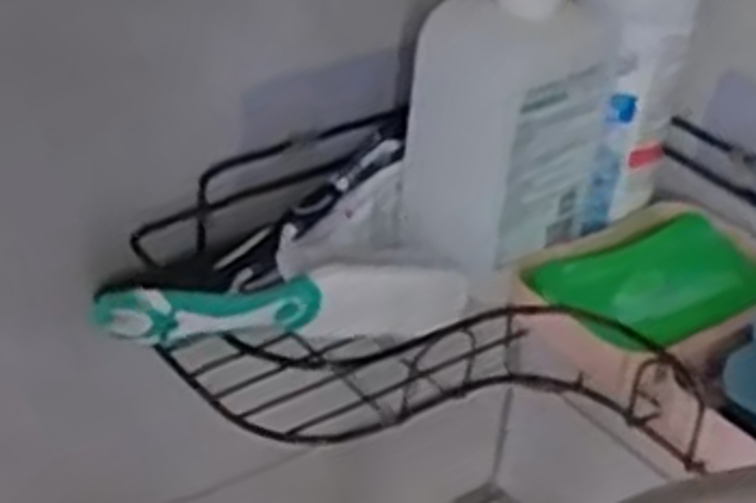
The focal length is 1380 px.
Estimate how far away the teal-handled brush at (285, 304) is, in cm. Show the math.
Edges: (92, 311), (470, 299)
Actual span across the line of sight ≈ 15.3 cm
Span in pixels = √((470 − 92)² + (311 − 299)²) = 378 px
Distance from the camera = focal length × actual span ÷ span in pixels = 1380 × 15.3 ÷ 378 = 55.9 cm
